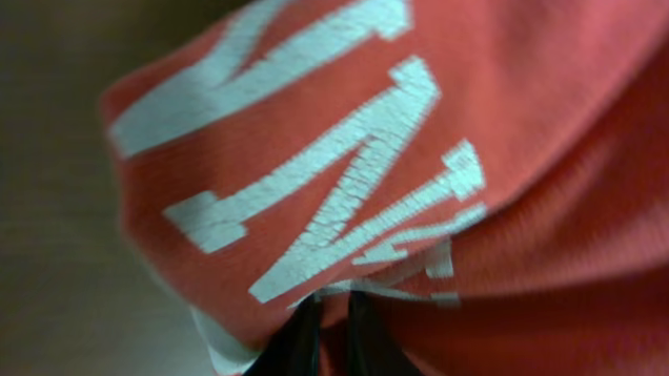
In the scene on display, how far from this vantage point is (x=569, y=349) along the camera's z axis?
0.099 m

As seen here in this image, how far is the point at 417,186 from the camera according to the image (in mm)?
81

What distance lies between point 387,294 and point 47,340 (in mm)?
101

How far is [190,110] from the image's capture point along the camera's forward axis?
0.073 metres

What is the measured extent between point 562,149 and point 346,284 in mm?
67

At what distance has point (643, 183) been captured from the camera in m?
0.090

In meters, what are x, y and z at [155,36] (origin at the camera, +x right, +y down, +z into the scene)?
(-0.043, -0.037, 0.082)

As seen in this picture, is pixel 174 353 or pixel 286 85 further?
pixel 174 353

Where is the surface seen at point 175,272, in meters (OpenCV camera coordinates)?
(-0.038, 0.020, 0.082)

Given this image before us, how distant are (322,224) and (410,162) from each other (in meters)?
0.025

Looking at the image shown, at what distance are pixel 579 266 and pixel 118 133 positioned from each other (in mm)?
123

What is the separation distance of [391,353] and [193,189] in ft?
0.174

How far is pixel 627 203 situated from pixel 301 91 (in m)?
0.092

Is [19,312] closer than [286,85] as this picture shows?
No

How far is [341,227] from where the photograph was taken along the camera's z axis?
8.0 centimetres

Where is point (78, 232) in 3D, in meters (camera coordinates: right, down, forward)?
(-0.070, 0.012, 0.093)

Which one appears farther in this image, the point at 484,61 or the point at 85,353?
the point at 85,353

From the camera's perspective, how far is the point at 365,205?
0.080 m

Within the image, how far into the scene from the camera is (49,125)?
8.5cm

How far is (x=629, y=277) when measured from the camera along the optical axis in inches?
3.78

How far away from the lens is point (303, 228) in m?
0.079
